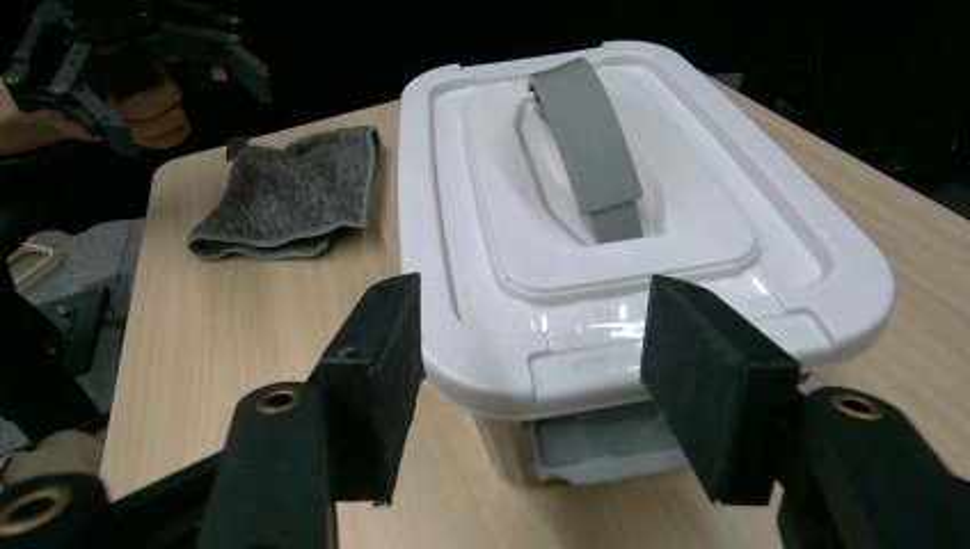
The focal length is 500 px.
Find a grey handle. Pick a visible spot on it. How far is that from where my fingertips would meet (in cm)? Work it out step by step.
Where the fingertips would meet: at (524, 312), depth ≈ 11.2 cm
Grey handle: at (589, 126), depth ≈ 19.1 cm
Forward = object depth - fingertip depth = 19.1 - 11.2 = 7.9 cm
Right of the fingertips ≈ 3.1 cm
Down from the fingertips ≈ -6.6 cm
Distance = √(forward² + right² + down²) = √(7.9² + 3.1² + (-6.6)²) = 10.8 cm
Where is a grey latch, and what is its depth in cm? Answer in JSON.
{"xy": [607, 440], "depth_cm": 15.7}
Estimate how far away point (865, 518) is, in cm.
4.8
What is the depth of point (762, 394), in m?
0.069
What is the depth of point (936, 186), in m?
1.422
